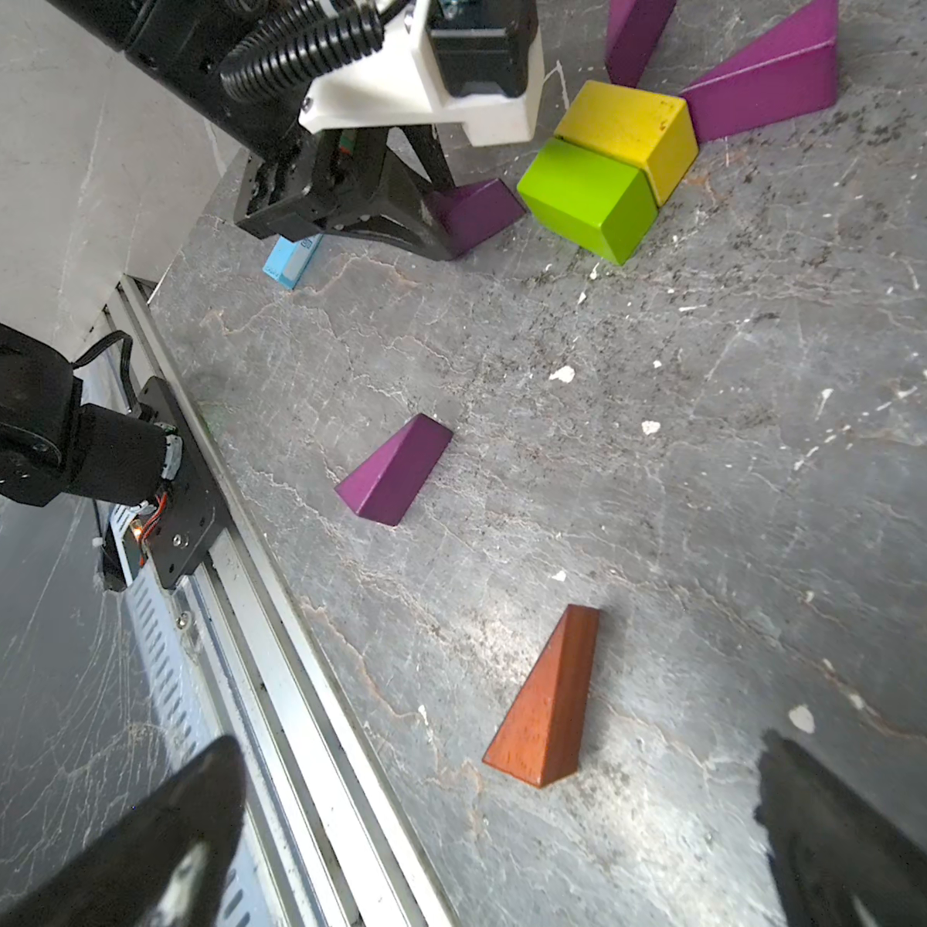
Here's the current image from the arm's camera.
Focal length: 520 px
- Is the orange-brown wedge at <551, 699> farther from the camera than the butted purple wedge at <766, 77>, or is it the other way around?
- The butted purple wedge.
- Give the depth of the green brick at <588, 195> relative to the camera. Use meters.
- 0.236 meters.
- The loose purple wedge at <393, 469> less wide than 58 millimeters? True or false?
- True.
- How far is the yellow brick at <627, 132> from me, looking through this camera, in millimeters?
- 234 millimeters.
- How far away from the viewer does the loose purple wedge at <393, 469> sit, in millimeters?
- 259 millimeters.
